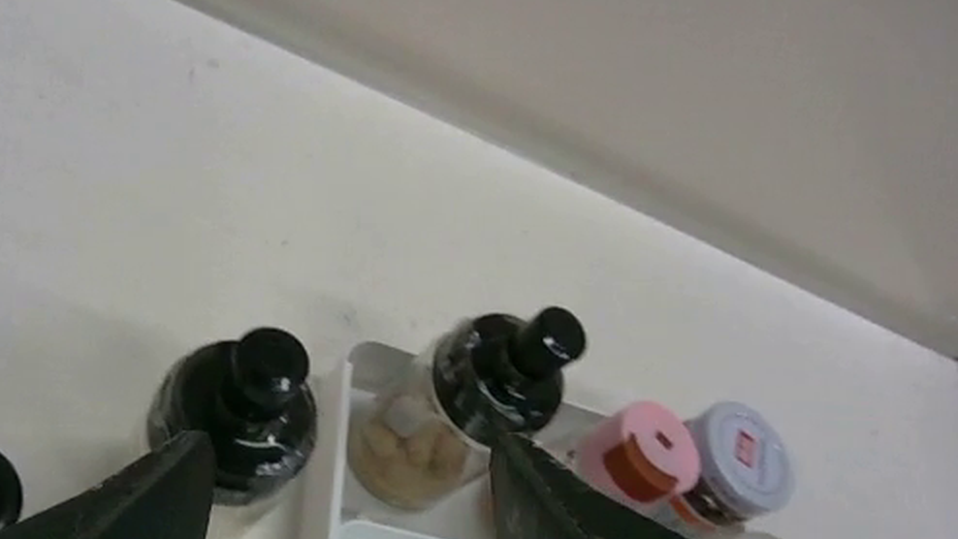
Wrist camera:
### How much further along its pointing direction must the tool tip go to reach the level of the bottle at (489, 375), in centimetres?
Still 11.7 cm.

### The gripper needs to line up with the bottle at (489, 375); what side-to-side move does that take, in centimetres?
Roughly 5.3 cm to the right.

